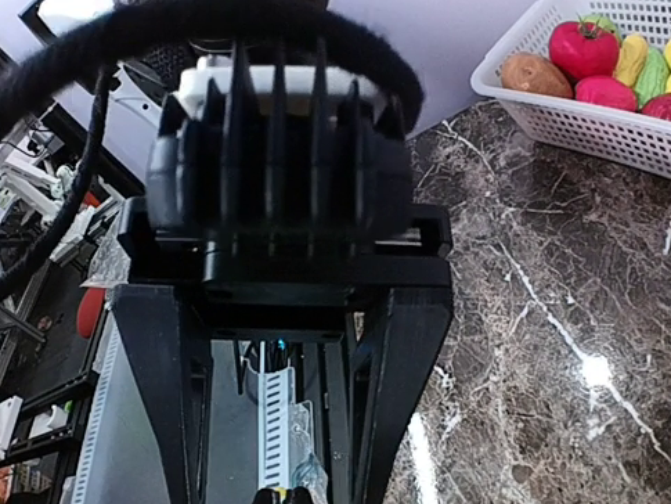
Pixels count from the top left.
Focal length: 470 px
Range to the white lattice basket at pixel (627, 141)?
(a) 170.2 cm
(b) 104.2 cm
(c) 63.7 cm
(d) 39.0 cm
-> (d) 39.0 cm
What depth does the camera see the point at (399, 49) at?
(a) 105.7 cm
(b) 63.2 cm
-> (b) 63.2 cm
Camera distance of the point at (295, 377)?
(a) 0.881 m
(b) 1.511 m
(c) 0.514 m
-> (c) 0.514 m
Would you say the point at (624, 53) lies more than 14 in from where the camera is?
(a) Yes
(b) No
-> (a) Yes
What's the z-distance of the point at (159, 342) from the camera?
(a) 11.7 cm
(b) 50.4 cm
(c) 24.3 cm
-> (a) 11.7 cm
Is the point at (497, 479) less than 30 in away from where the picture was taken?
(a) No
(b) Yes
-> (b) Yes
